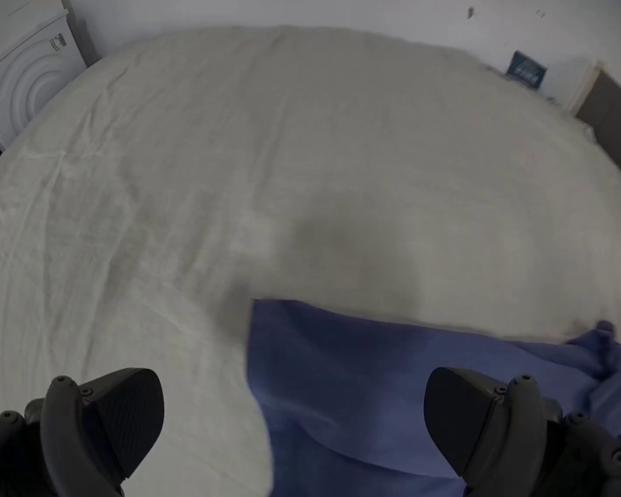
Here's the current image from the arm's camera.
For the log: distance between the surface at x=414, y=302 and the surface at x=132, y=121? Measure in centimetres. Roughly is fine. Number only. 46
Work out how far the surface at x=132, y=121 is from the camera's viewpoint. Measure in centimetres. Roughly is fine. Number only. 30
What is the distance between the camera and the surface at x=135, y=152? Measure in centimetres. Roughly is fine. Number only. 26
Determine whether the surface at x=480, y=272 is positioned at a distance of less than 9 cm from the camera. No.
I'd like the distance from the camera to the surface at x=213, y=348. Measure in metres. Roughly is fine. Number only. 0.17
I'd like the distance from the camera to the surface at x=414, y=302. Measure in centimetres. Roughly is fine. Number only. 19
